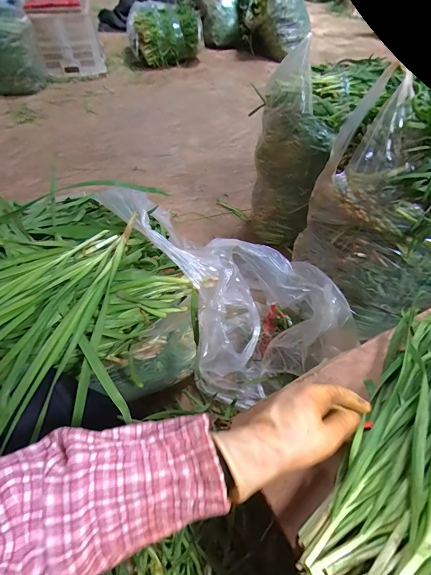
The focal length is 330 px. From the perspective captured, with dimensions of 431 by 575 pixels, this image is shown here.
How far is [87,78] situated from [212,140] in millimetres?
1141

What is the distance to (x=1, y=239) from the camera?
476 mm

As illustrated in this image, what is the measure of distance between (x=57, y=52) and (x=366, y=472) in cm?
258.4

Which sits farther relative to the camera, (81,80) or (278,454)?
(81,80)

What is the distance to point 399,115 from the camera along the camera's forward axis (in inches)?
21.80

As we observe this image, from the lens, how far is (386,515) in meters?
0.317

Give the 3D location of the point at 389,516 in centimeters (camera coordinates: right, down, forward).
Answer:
(16.8, 22.2, 31.5)

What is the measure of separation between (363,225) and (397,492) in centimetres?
46.2

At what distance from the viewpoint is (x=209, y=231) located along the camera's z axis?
123.4 cm

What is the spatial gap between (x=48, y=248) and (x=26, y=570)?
401 millimetres

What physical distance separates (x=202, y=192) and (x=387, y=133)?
90.2 centimetres

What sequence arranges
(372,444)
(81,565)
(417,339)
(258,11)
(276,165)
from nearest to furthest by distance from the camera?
(81,565)
(372,444)
(417,339)
(276,165)
(258,11)

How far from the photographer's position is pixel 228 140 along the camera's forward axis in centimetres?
165.4

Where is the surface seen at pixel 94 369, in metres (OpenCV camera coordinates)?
(-0.144, 0.097, 0.387)

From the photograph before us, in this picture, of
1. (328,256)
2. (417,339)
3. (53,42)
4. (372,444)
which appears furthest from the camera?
(53,42)

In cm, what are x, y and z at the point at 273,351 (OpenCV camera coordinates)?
(14.1, 15.6, 79.9)

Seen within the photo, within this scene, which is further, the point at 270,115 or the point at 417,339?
the point at 270,115

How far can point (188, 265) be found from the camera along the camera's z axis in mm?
468

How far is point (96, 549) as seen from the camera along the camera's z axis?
0.851ft

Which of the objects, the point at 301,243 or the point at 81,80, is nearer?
the point at 301,243

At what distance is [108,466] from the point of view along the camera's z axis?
0.881 ft

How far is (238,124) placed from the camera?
5.681 ft

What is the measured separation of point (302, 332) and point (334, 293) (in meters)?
0.113
